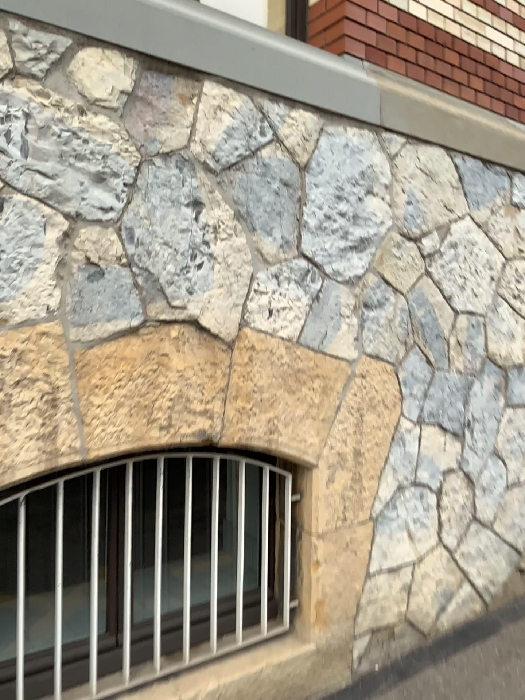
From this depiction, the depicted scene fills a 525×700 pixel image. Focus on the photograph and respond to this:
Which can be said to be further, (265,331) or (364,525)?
(364,525)

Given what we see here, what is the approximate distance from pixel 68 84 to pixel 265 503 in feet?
4.91

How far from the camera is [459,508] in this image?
105 inches

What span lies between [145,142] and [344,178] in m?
0.82

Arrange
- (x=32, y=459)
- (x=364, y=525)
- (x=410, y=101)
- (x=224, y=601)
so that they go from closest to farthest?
(x=32, y=459) < (x=224, y=601) < (x=364, y=525) < (x=410, y=101)

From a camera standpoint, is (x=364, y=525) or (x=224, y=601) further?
(x=364, y=525)

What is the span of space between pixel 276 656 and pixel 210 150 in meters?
1.80

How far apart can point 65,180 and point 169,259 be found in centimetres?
37

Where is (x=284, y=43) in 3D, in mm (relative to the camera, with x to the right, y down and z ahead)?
(82, -1071, 2084)

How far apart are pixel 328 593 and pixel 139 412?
1.08 meters

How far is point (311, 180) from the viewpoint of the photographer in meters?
2.14

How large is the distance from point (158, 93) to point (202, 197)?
33 centimetres

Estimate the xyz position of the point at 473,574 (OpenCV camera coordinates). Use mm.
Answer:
(1004, 1100, 2756)

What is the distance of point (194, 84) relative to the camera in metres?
1.85

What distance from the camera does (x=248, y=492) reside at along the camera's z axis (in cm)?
213

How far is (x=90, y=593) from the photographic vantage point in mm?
1819

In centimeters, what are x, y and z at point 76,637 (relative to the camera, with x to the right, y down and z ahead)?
(-61, 97, 190)

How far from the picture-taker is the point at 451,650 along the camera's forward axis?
256cm

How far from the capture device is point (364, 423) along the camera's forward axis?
2.30 m

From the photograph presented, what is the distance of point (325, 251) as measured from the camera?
7.12 ft

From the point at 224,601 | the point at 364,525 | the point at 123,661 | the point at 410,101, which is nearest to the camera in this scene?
the point at 123,661

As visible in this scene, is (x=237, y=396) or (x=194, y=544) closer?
(x=237, y=396)

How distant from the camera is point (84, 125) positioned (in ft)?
5.43
